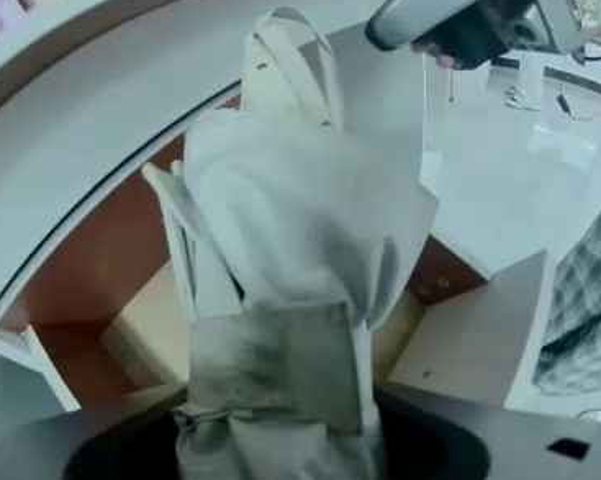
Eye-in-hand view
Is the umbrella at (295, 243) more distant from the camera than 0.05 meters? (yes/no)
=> Yes
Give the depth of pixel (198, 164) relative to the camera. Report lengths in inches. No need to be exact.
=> 3
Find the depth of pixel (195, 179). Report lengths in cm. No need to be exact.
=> 8
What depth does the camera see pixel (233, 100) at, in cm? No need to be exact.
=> 21
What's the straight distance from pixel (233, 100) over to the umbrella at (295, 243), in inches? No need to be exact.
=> 8
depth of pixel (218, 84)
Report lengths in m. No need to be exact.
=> 0.19
